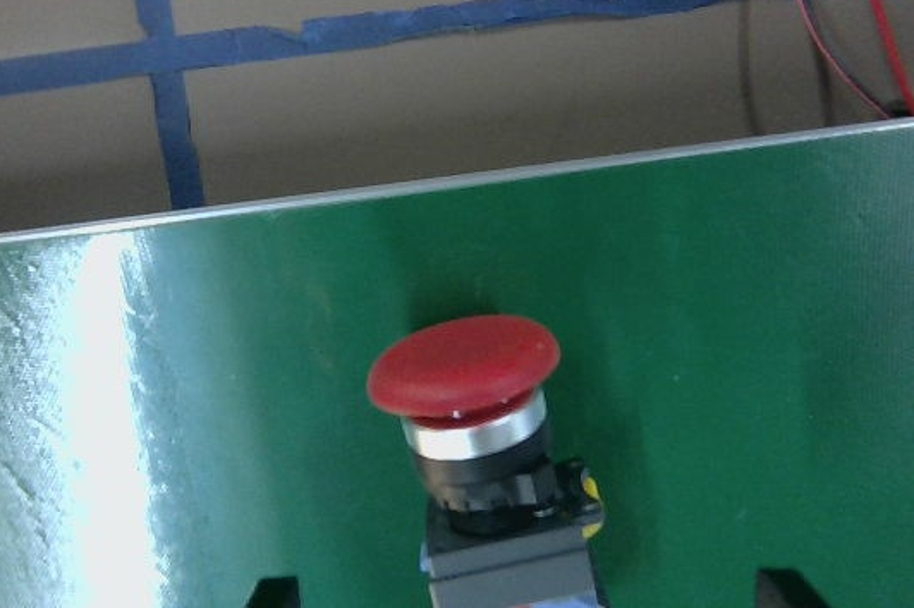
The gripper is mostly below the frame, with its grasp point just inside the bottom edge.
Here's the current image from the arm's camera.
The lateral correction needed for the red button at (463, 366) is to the left.
